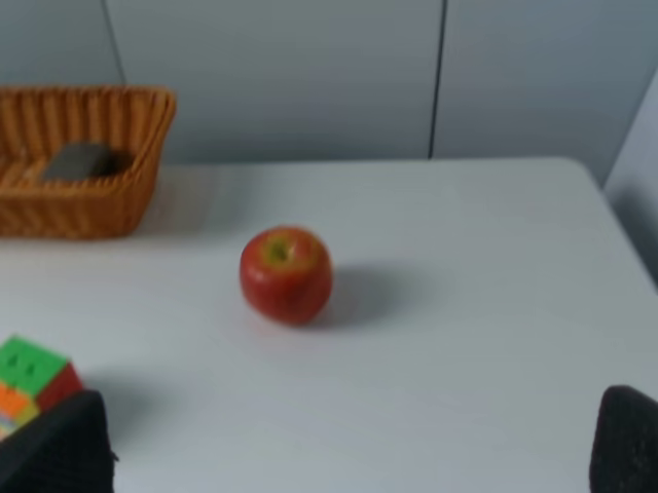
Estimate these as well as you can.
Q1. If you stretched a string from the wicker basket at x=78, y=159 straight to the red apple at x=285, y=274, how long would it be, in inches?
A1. 12.2 inches.

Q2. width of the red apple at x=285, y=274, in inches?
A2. 2.9 inches.

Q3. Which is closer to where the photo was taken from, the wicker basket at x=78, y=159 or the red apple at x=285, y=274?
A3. The red apple.

